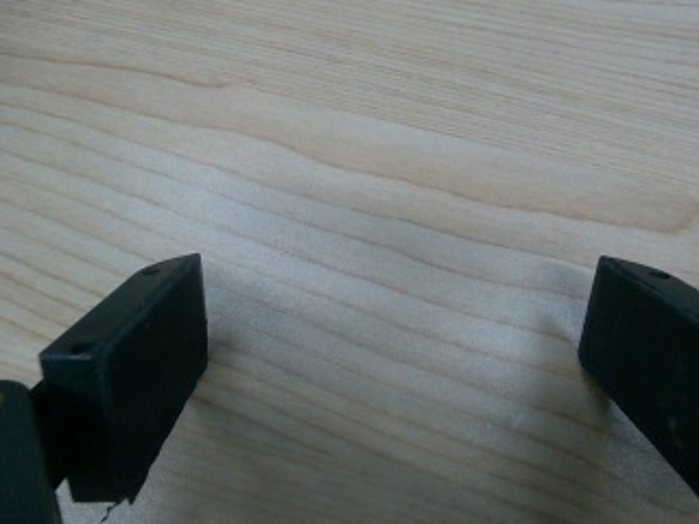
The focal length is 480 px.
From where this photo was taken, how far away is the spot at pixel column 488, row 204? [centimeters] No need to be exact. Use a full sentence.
Seen from the camera, the spot at pixel column 488, row 204 lies at a depth of 12 cm.
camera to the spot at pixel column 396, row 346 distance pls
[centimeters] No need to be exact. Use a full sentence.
The spot at pixel column 396, row 346 is at a depth of 10 cm.
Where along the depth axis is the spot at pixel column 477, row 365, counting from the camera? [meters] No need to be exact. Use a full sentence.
The distance from the camera to the spot at pixel column 477, row 365 is 0.10 m.
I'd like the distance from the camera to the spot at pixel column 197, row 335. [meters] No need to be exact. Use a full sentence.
The camera is separated from the spot at pixel column 197, row 335 by 0.09 m.
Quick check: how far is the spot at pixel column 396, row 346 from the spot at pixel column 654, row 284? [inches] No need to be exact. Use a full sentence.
From the spot at pixel column 396, row 346 to the spot at pixel column 654, row 284 it is 2 in.
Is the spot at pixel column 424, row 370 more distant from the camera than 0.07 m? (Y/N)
Y
